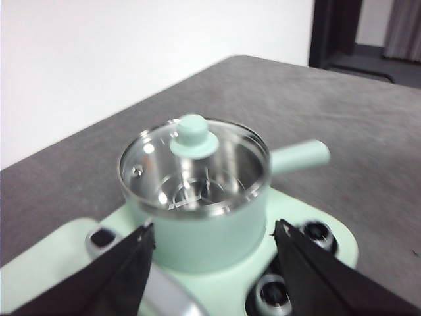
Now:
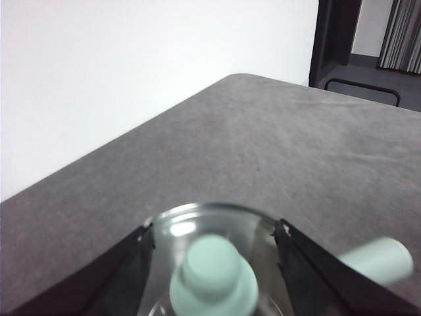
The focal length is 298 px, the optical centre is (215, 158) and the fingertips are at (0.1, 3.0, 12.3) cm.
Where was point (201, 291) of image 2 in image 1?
[185, 135]
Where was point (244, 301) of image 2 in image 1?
[209, 146]
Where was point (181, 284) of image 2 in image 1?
[176, 142]
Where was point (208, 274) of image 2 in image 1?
[189, 129]
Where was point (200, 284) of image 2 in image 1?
[185, 130]
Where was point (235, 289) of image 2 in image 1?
[204, 142]
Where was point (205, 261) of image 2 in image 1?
[189, 123]
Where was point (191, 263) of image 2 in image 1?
[181, 123]
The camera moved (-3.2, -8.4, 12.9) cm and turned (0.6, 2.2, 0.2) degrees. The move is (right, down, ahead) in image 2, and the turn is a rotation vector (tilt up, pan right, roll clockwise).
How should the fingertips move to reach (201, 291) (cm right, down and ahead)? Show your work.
Match in image 1: (185, 135)
Lens distortion: small
Without the rotation = (185, 135) rotated by (-0.6, -2.2, -0.2) degrees = (173, 138)
Disparity in y = 138 − 291 = -153 px
Pixels from centre = 138 − 158 = -20 px
Depth = (focal length × move down − pixels from centre × move ahead) ÷ disparity = (298 × (-8.4) − (-20) × 12.9) ÷ (-153) = (-2503.2 − (-258)) ÷ (-153) = -2245.2 ÷ (-153) = 14.7 cm
Right of the camera = (x − centre x) × depth ÷ focal length = (201 − 215) × 14.7 ÷ 298 = -0.7 cm
Down from the camera = (y − centre y) × depth ÷ focal length = (291 − 158) × 14.7 ÷ 298 = 6.6 cm
From the fingertips = (right, down, depth) − fingertips = (-0.7, 6.6, 14.7) − (0.1, 3.0, 12.3) = (-0.8, 3.6, 2.4) cm
Is that point where the fingertips would close? no
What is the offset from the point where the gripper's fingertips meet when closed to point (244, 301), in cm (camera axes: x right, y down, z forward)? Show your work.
Match in image 1: (209, 146)
Lens distortion: small
Without the rotation = (209, 146) rotated by (-0.6, -2.2, -0.2) degrees = (198, 149)
Disparity in y = 149 − 301 = -152 px
Pixels from centre = 149 − 158 = -9 px
Depth = (focal length × move down − pixels from centre × move ahead) ÷ disparity = (298 × (-8.4) − (-9) × 12.9) ÷ (-152) = (-2503.2 − (-116.1)) ÷ (-152) = -2387.1 ÷ (-152) = 15.7 cm
Right of the camera = (x − centre x) × depth ÷ focal length = (244 − 215) × 15.7 ÷ 298 = 1.5 cm
Down from the camera = (y − centre y) × depth ÷ focal length = (301 − 158) × 15.7 ÷ 298 = 7.5 cm
From the fingertips = (right, down, depth) − fingertips = (1.5, 7.5, 15.7) − (0.1, 3.0, 12.3) = (1.4, 4.5, 3.4) cm
Is that point where the fingertips would close? no
